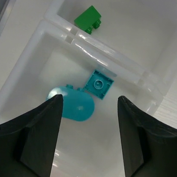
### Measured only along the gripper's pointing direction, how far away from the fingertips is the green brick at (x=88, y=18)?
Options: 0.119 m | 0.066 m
0.119 m

